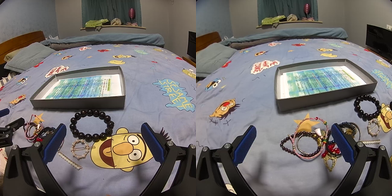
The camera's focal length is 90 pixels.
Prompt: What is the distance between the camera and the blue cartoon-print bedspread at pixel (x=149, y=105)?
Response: 20.3 centimeters

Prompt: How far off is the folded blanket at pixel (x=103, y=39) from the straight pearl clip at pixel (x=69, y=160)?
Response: 126.9 centimeters

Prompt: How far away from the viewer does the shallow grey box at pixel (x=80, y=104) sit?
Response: 21.7 centimeters

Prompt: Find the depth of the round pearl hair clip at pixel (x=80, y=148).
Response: 15.9 centimeters

